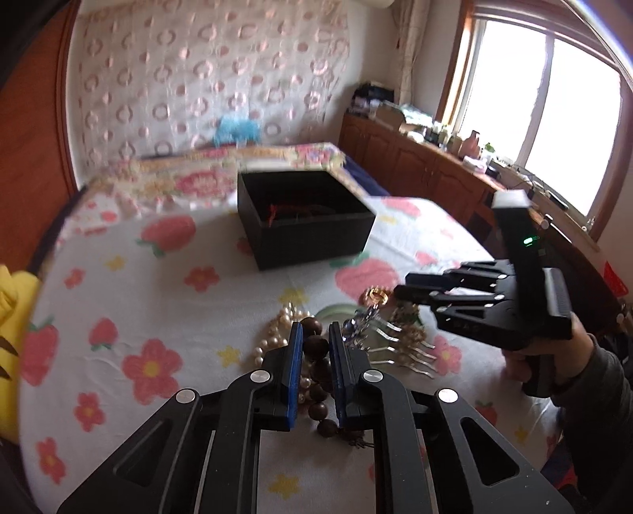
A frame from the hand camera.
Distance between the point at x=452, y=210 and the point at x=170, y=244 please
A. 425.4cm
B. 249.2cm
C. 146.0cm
C
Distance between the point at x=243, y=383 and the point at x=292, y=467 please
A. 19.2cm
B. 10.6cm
B
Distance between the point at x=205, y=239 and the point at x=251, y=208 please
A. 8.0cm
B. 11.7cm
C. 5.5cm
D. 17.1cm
A
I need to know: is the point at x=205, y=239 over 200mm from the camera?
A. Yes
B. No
A
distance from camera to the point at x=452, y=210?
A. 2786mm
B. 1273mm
B
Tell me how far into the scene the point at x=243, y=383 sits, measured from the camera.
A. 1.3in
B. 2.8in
B
